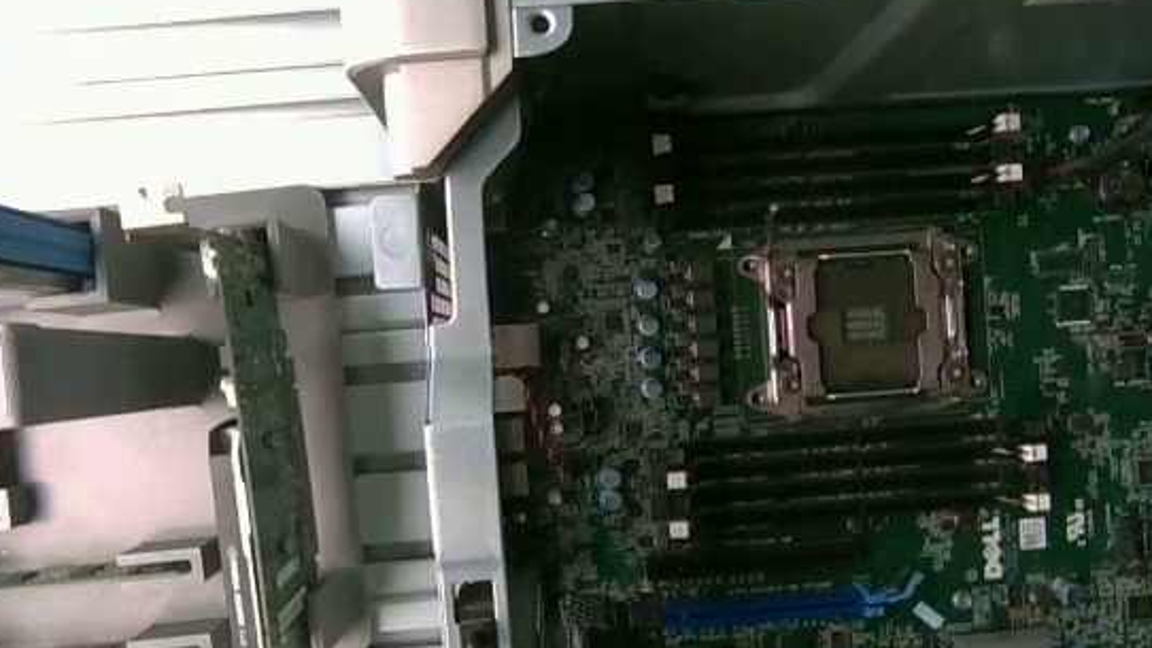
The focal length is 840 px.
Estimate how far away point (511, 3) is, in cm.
20.4
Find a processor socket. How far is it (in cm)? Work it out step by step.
Location: (864, 309)
Opposite edges: (768, 330), (963, 318)
Size in pixels = √((963 − 768)² + (330 − 318)²) = 195 px
Actual size ≈ 8.3 cm
Depth = focal length × actual size / size in pixels = 840 × 8.3 / 195 = 35.8 cm
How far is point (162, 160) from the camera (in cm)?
36.9
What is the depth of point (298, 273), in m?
0.35
